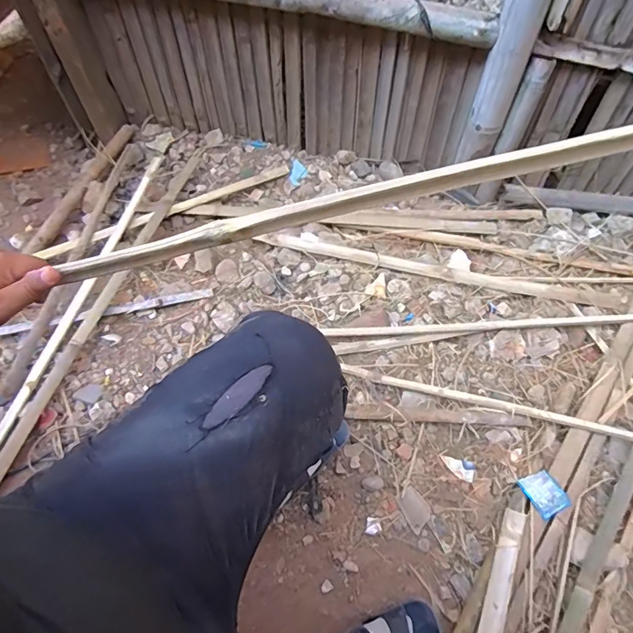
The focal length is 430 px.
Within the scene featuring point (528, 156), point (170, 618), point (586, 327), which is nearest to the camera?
point (170, 618)

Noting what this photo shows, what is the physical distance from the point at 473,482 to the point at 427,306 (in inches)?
14.75

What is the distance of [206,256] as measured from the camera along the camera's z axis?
1010 millimetres

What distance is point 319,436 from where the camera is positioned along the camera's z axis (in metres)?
0.46

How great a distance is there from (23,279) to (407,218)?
2.790 feet

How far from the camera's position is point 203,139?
117.2cm

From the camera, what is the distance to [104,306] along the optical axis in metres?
0.92

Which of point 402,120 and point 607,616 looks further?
point 402,120

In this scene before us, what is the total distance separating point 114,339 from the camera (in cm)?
92.1

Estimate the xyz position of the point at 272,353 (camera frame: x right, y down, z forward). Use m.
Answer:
(-0.044, 0.037, 0.431)

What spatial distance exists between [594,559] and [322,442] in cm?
58.8

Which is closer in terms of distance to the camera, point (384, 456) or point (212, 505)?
point (212, 505)

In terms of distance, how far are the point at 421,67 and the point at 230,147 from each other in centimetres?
52.5

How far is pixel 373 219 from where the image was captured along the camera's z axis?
3.504 feet

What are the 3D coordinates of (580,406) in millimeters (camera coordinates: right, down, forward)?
(525, 178, 854)

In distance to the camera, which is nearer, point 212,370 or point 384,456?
point 212,370

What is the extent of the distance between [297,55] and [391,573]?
107.9 centimetres

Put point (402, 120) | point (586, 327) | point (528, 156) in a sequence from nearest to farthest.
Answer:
point (528, 156)
point (586, 327)
point (402, 120)

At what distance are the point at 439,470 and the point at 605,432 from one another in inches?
12.57

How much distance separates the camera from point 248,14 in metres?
0.92

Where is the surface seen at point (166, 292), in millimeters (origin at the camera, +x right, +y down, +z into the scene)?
(-349, -56, 996)

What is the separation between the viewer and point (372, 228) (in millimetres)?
1064

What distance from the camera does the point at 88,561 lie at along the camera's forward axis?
1.216 ft
